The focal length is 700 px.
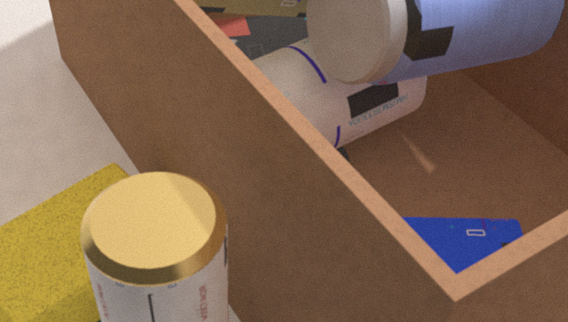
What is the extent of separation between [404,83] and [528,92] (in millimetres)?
115

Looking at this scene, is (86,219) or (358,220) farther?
(86,219)

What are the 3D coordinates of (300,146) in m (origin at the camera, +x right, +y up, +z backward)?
(0.005, 0.005, -0.238)

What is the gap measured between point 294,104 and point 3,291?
0.18 meters

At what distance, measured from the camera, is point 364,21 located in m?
0.34

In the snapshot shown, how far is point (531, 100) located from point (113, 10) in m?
0.29

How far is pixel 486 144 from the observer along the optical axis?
48.0 cm

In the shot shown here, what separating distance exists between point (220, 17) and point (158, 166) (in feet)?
0.67

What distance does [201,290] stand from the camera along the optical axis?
0.828 feet

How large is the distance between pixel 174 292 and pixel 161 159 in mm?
160

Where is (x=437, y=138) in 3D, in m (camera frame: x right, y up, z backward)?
(0.105, 0.016, -0.482)

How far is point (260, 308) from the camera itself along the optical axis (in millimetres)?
340

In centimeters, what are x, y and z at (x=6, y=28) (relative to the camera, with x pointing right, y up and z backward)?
(-21.9, 10.5, -55.1)

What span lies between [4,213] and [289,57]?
195mm

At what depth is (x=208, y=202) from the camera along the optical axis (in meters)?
0.26

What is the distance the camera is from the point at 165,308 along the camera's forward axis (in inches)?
9.80

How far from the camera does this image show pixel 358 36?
345 mm

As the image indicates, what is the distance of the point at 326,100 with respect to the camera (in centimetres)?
39.9

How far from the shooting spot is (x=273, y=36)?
1.659ft
